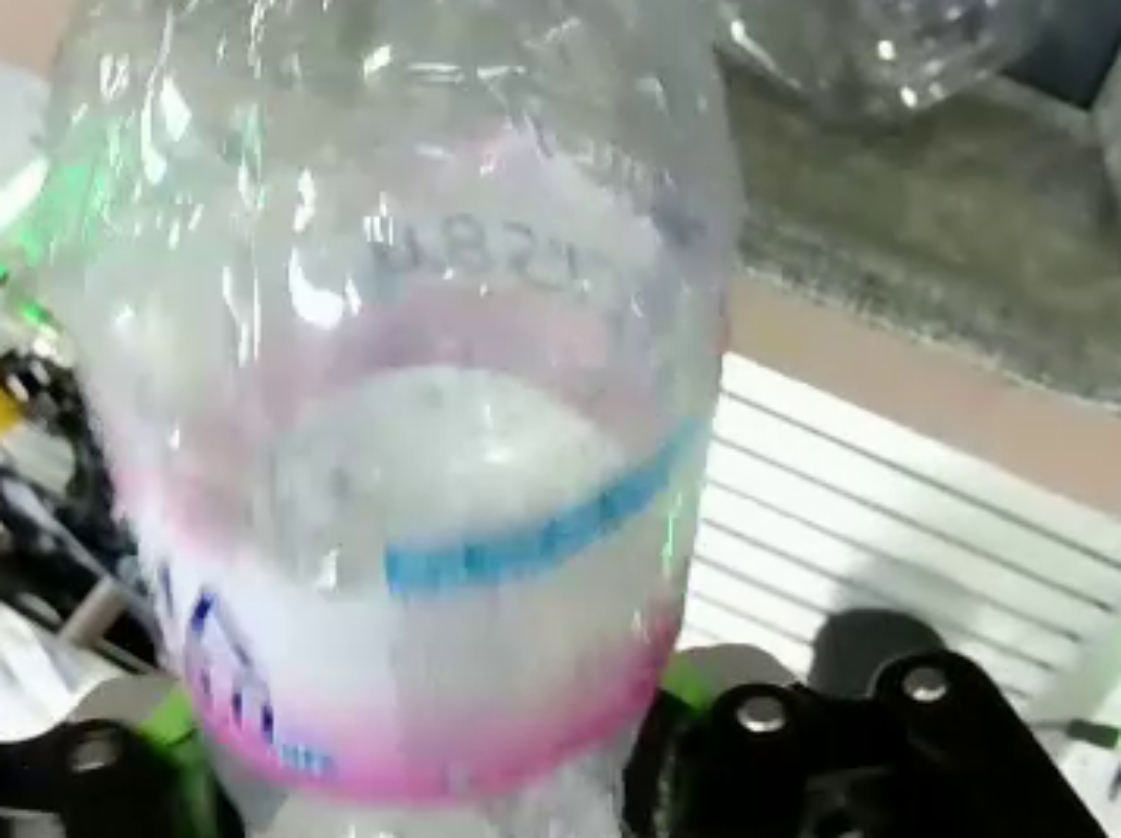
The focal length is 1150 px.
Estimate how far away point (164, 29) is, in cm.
7.8
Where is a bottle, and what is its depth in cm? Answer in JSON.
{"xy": [394, 186], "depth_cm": 7.2}
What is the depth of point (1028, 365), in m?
0.23
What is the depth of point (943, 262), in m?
0.25
